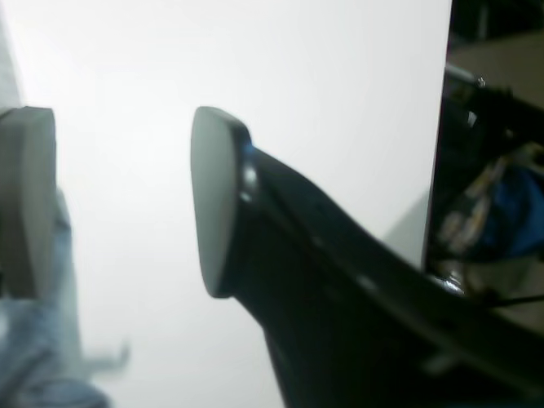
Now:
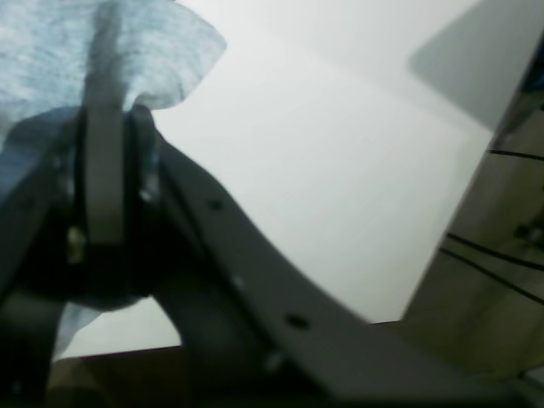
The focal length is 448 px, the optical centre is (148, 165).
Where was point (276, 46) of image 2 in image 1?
[162, 370]
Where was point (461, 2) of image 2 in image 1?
hidden
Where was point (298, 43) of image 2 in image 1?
[183, 363]
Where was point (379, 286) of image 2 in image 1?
out of view
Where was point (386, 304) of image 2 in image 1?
out of view
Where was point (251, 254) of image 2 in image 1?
on the gripper
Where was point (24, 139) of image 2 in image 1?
out of view
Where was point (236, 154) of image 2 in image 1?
out of view
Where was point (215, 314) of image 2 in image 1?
on the gripper
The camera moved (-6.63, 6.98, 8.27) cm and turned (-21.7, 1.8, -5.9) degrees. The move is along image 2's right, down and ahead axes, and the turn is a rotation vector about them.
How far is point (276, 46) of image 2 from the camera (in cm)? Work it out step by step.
Same point in image 1: (162, 370)
Lens distortion: small
Without the rotation = (162, 370) rotated by (21.7, -1.8, 5.9) degrees = (136, 187)
Disparity in y = 187 - 46 = 141 px
Pixels from centre = 187 - 165 = 22 px
Depth = (focal length · move down - pixels from centre · move ahead) / disparity = (448 · 6.98 - 22 · 8.27) / 141 = (3127.04 - 181.94) / 141 = 2945.1 / 141 = 20.9 cm
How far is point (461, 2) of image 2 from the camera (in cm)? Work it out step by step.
Same point in image 1: hidden, so can't triangulate
Estimated depth ≈ 26.1 cm
